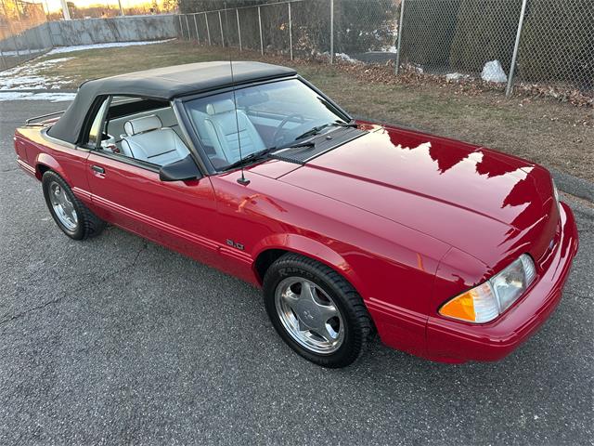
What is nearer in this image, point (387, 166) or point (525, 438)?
point (525, 438)

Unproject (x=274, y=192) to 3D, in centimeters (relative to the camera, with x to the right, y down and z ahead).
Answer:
(-13, -17, 230)

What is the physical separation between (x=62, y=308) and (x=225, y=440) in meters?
1.78

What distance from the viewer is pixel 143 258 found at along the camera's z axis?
3607mm

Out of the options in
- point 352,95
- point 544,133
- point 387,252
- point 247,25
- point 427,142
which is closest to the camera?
point 387,252

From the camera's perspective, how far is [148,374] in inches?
95.1

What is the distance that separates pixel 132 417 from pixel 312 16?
43.4ft

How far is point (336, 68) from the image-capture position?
38.6ft

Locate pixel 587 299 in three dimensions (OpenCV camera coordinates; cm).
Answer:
(191, 50, 272)

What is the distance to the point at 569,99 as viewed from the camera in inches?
276

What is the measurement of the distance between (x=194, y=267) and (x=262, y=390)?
57.2 inches

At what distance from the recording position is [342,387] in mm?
2244

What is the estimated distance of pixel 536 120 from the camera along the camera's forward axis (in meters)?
6.41

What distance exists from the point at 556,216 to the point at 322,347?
1517 millimetres

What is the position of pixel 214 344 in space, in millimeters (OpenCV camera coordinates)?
(-518, 764, 2619)

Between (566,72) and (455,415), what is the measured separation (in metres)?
7.74

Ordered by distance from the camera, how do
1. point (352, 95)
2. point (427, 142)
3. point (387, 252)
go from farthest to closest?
point (352, 95) > point (427, 142) > point (387, 252)

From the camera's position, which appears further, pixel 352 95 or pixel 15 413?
pixel 352 95

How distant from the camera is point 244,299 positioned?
9.87ft

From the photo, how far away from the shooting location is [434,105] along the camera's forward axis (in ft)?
25.0

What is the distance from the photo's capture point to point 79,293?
3199 millimetres

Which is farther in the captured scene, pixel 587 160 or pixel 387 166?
pixel 587 160

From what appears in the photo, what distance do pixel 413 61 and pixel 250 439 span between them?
10326mm
